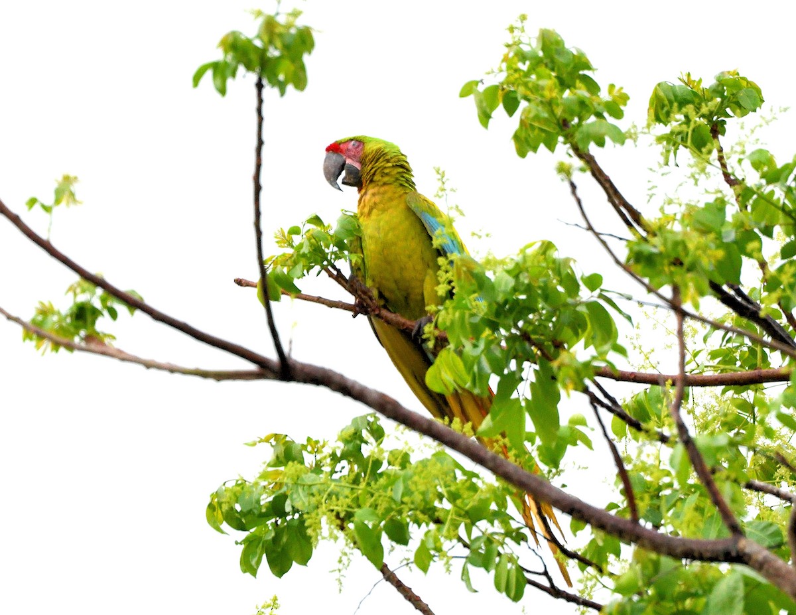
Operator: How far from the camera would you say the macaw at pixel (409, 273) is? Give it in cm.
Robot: About 189 cm
